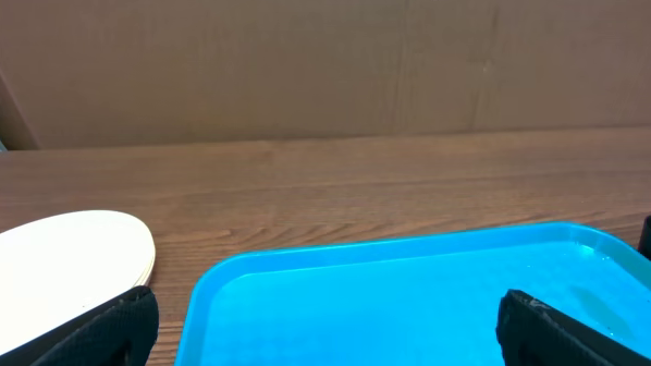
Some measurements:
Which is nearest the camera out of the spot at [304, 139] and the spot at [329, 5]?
The spot at [329, 5].

